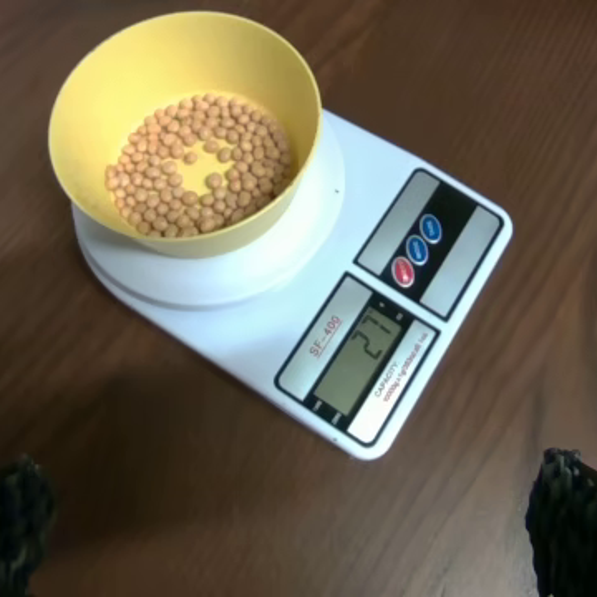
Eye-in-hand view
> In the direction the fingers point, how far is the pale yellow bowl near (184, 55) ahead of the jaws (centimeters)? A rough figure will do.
About 22cm, forward only.
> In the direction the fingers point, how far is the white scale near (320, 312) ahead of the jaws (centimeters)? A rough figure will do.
About 16cm, forward only.
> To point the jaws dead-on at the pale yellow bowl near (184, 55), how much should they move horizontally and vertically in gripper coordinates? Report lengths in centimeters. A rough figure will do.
Move the gripper 5cm to the left and 6cm up.
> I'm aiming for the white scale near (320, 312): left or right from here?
The white scale near (320, 312)? right.
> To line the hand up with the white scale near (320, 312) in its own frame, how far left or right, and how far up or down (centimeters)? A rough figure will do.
The alignment correction needed for the white scale near (320, 312) in the end effector's frame is 1cm to the right and 5cm down.
